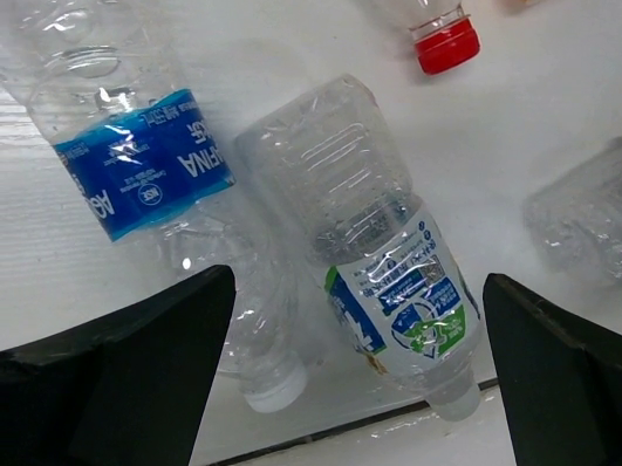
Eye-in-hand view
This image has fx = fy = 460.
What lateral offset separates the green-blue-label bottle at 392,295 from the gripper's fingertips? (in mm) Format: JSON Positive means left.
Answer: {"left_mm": -14}
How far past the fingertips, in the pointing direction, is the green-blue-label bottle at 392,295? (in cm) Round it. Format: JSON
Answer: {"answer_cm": 3}
